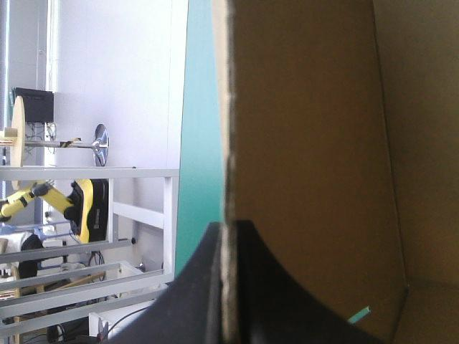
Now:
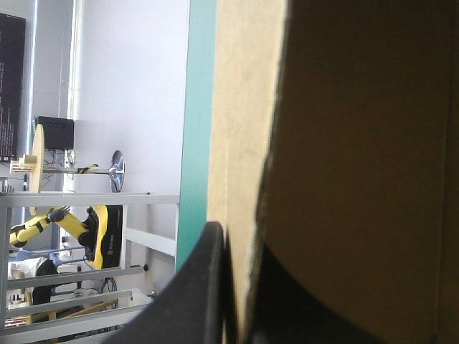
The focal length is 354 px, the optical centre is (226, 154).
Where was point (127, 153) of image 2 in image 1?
[110, 126]
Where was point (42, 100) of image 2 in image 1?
[19, 71]
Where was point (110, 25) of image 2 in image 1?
out of view
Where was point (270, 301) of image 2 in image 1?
on the gripper
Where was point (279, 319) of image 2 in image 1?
on the gripper
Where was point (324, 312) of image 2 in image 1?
on the gripper
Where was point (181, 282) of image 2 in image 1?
on the gripper
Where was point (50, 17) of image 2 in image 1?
out of view
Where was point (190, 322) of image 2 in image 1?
on the gripper
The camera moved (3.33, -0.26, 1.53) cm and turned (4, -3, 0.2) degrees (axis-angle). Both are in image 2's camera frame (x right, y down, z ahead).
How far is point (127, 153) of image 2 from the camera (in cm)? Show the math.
In image 1: (110, 126)
Lens distortion: small
Without the rotation = (110, 126) rotated by (-4, 3, -0.2) degrees = (130, 151)
Disparity in x = 130 - 127 = 3 px, too small to triangulate
Depth by eye: about 273.8 cm
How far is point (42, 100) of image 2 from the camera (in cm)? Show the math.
In image 1: (19, 71)
Lens distortion: small
Without the rotation = (19, 71) rotated by (-4, 3, -0.2) degrees = (45, 99)
Disparity in x = 45 - 42 = 3 px, too small to triangulate
Depth by eye: about 398.0 cm
